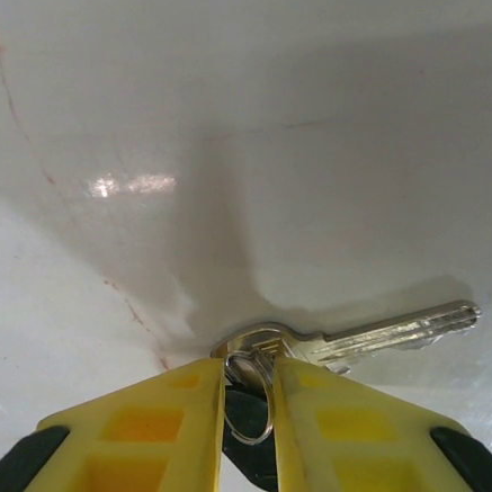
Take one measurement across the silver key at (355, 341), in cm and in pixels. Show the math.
True size ≈ 4.9 cm
Edge pixels: (220, 357), (465, 329)
Size in pixels = √((465 - 220)² + (357 - 329)²) = 247 px
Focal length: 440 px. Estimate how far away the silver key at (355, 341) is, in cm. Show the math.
Depth = focal length × true size / size in pixels = 440 × 4.9 / 247 = 8.7 cm
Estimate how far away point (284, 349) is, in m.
0.091
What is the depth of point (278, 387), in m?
0.078
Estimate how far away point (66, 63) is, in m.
0.067
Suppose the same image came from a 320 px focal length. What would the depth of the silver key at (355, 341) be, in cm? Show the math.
Depth = focal length × true size / size in pixels = 320 × 4.9 / 247 = 6.3 cm
